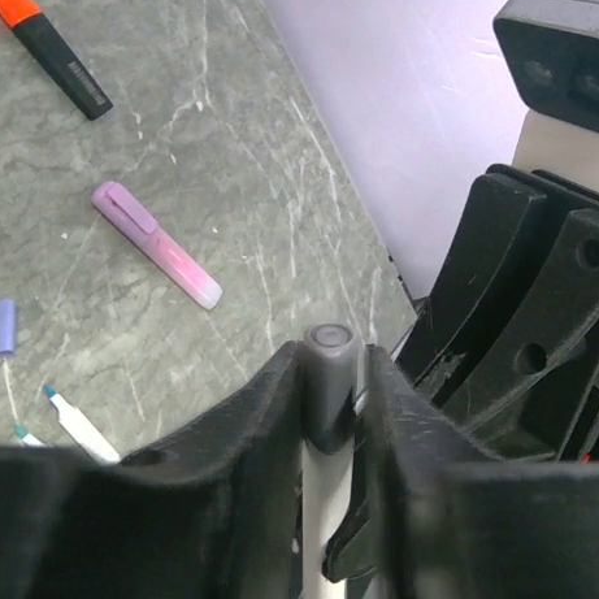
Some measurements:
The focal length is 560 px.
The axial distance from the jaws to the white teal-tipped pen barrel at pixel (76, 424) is 6 cm.
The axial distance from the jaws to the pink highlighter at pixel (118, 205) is 21 cm.
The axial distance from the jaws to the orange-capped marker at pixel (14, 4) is 30 cm.
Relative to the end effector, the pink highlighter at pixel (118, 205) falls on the left.
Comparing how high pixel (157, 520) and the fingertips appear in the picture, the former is lower.
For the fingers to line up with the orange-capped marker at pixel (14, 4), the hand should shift 23 cm left.
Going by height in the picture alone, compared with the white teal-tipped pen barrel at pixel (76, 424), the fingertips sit higher.
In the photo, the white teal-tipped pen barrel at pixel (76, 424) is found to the left of the gripper.
